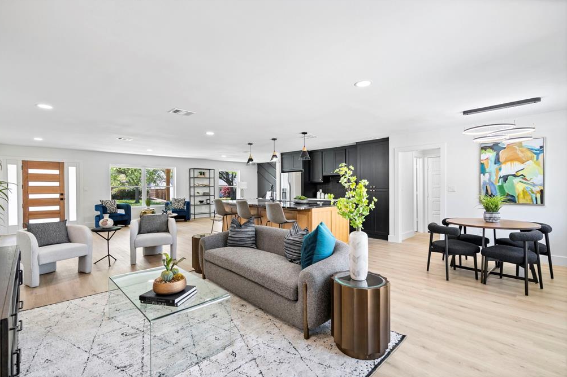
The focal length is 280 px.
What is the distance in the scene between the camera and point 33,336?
2.35 m

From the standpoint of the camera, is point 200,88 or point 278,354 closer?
point 278,354

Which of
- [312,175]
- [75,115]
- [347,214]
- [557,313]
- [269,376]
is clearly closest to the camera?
[269,376]

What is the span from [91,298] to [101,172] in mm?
6976

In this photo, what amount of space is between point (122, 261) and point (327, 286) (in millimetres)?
3880

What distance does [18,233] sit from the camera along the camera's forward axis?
11.8 feet

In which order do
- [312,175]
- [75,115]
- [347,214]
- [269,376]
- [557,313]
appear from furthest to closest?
[312,175]
[75,115]
[557,313]
[347,214]
[269,376]

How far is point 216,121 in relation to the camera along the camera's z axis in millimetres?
4820

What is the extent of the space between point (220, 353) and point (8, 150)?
8.70 metres

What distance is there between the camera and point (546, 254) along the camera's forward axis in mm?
3761

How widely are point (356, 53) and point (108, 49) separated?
2041 mm

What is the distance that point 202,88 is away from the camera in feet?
10.7

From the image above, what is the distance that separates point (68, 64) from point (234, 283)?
8.74 feet

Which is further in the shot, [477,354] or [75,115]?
[75,115]

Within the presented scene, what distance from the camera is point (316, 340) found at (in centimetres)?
231

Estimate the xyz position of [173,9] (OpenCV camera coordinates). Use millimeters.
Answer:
(-696, -1133, 1788)

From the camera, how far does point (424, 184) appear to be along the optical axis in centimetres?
757

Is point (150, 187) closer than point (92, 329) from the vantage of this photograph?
No

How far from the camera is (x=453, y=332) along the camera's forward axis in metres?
2.42

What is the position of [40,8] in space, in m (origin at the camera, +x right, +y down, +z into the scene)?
(-1.52, -1.13, 1.77)

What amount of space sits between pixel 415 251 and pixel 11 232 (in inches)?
388

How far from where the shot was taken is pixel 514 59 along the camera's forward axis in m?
2.53

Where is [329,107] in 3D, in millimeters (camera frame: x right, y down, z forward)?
(659, -1151, 4020)
